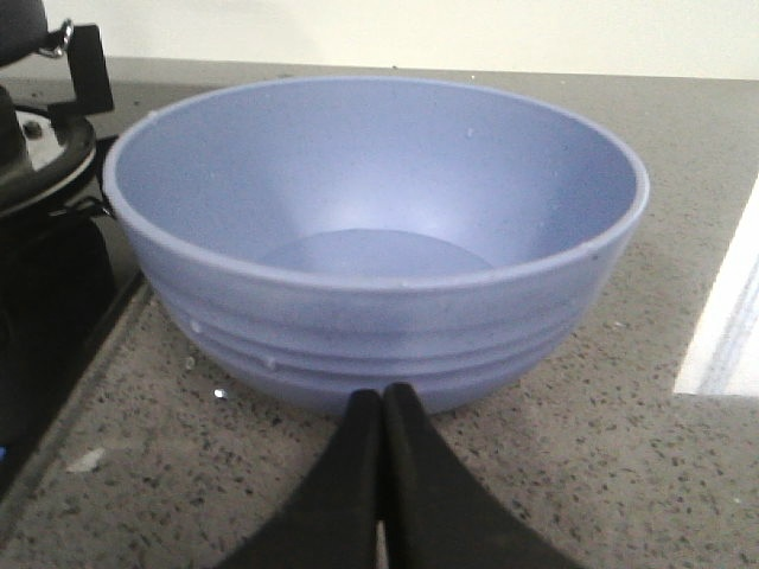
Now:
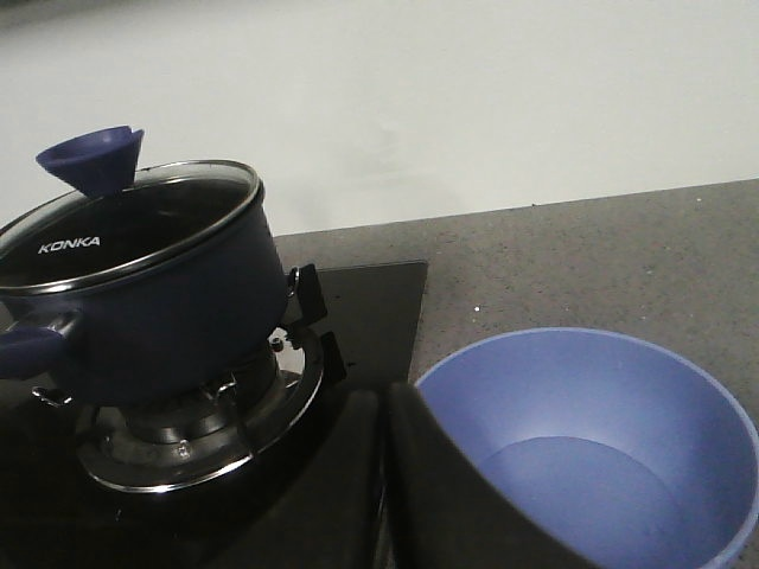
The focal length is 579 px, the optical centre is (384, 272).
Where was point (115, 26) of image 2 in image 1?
out of view
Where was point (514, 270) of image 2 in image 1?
hidden
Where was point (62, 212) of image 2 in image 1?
out of view
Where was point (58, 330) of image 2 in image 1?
out of view
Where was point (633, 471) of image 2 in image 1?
[468, 262]
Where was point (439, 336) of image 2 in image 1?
hidden
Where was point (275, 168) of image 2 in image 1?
out of view
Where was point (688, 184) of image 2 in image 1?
[554, 71]
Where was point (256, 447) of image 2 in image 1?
out of view
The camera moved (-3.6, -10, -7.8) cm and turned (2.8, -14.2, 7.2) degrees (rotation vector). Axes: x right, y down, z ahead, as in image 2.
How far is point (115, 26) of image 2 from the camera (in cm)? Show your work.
Same point in image 1: out of view, so can't triangulate
Depth: about 58.3 cm
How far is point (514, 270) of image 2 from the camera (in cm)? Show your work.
Same point in image 1: hidden, so can't triangulate
Depth: about 50.6 cm
